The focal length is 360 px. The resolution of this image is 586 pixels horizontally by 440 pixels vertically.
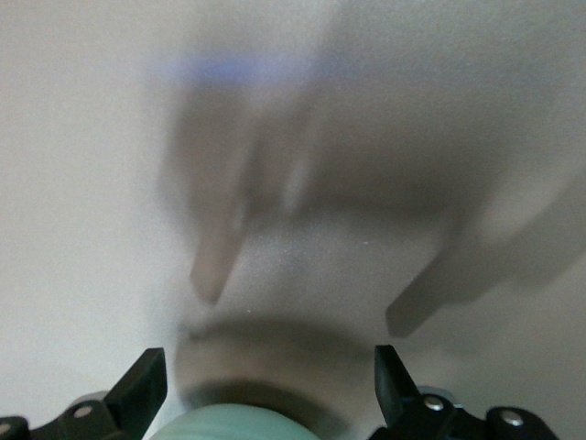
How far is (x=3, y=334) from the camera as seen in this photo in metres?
0.210

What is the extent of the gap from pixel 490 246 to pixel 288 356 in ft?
0.349

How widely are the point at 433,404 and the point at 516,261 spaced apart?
63 millimetres

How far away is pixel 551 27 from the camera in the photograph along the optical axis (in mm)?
93

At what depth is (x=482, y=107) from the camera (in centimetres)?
10.6

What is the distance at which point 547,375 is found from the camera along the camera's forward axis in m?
0.156

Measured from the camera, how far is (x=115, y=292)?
0.572ft

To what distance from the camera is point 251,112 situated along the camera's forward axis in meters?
0.118

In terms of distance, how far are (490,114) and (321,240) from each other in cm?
7.1

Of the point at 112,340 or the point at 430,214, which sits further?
the point at 112,340

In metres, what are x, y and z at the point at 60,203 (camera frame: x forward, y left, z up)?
(0.151, 0.100, 0.008)

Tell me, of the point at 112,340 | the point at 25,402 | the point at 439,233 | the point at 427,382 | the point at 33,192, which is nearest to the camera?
the point at 439,233

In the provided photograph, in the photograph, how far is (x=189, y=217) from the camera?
144mm

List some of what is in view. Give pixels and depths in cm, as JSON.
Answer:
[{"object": "brown table", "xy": [92, 137], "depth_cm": 13.2}]

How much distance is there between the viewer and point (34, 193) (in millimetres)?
150

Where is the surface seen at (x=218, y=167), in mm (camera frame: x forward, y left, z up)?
(130, 28, 20)

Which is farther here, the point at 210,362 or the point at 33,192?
the point at 210,362

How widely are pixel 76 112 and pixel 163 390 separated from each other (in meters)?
0.115
